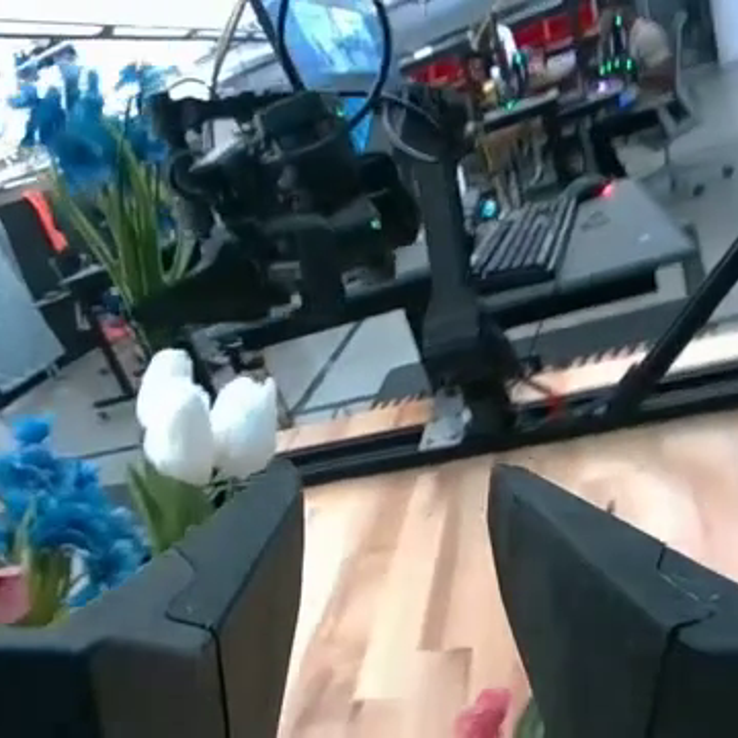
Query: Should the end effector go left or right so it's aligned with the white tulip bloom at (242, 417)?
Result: Left.
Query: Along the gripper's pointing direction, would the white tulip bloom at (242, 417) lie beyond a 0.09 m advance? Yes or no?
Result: Yes
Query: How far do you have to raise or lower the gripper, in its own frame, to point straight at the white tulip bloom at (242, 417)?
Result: 0.064 m down.
